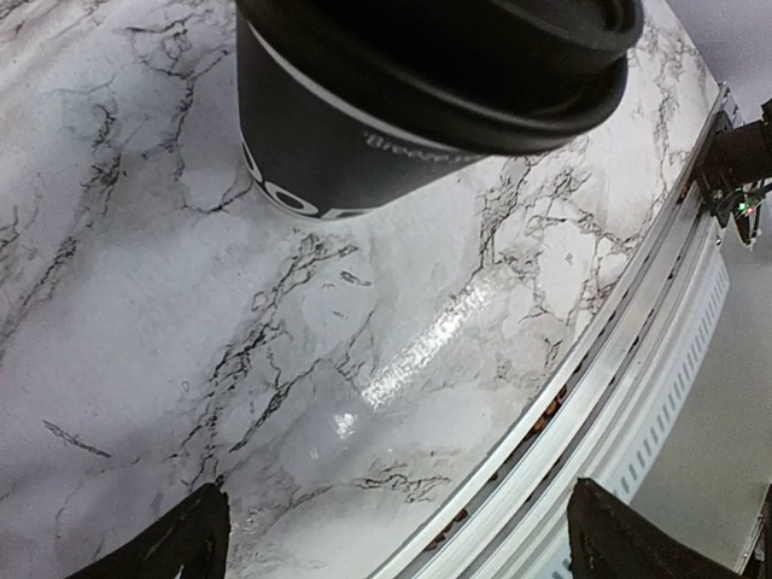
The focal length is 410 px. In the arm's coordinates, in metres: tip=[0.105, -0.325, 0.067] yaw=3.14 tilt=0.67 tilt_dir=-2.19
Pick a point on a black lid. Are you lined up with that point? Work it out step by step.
Black lid: pixel (499, 93)
Spot straight below the gripper: (333, 452)
Offset right in the picture ≈ -0.006 m, ignoring height (the point only appears right of the landing spot because of the viewpoint)
Offset up in the picture ≈ 0.078 m
Picture right, in the arm's axes = (cos(yaw), sin(yaw)) = (cos(3.14), sin(3.14)) = (-1.000, 0.002)
Picture up, in the arm's axes = (-sin(yaw), cos(yaw)) = (-0.002, -1.000)
Move = offset right × picture right + offset up × picture up = -0.006 × (-1.000, 0.002) + 0.078 × (-0.002, -1.000) = (0.006, -0.078) m
Goal = tip + move = (0.105, -0.325) + (0.006, -0.078) = (0.111, -0.403) m
Distance to move = √(0.006² + (-0.078)²) = 0.078 m
Lined up (within 0.02 m)? 0.078 ≥ 0.02, so no
